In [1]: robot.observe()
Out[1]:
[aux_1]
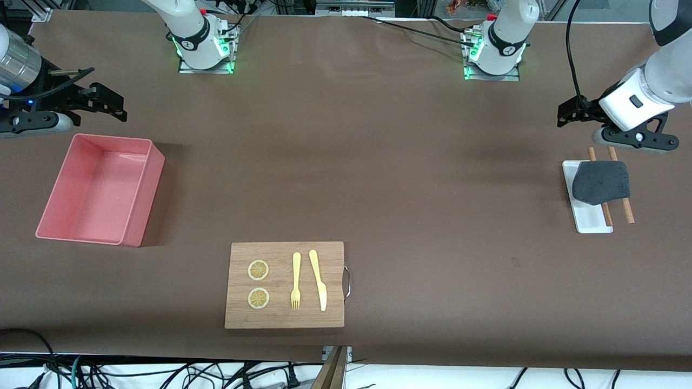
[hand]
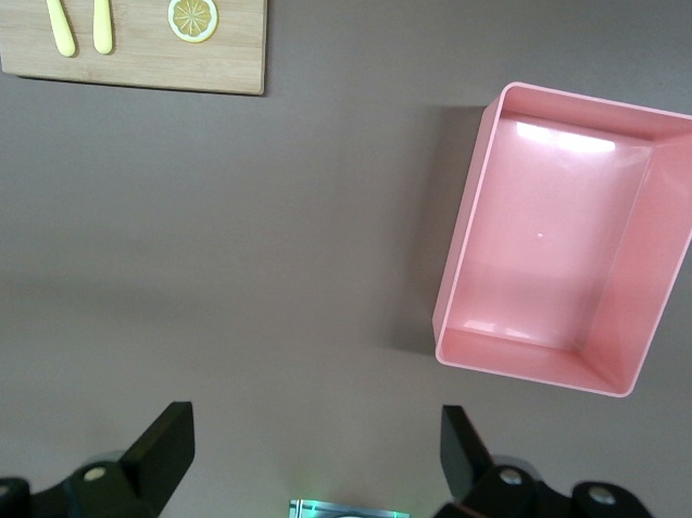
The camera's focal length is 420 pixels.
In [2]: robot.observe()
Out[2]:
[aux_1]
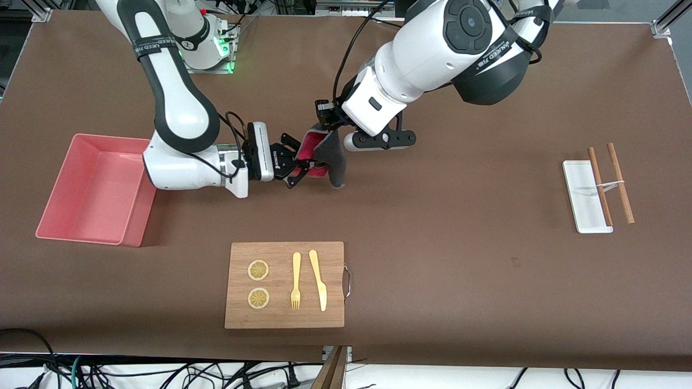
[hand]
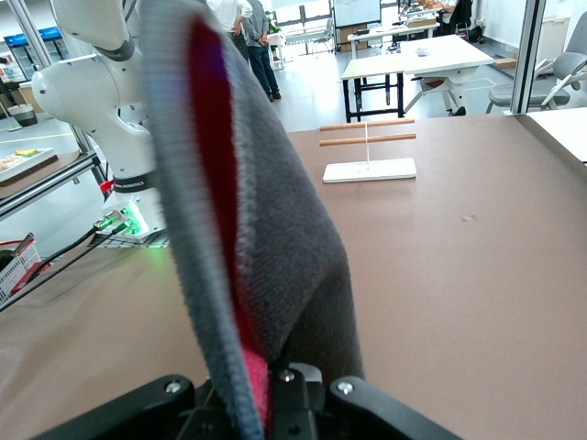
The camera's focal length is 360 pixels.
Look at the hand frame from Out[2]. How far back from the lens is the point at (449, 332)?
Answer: about 18.9 inches
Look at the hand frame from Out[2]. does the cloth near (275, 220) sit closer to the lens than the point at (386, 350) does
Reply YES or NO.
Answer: YES
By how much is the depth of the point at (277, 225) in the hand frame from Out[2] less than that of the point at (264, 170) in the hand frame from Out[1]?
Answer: 17.1 inches
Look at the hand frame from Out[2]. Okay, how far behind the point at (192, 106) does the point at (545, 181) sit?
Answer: about 26.4 inches
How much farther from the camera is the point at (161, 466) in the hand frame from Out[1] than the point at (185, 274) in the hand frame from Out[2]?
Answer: 0.9 inches
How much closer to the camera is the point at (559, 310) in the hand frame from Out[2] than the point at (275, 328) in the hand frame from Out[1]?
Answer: 5.0 inches
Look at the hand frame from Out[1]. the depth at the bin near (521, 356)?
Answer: about 21.6 inches
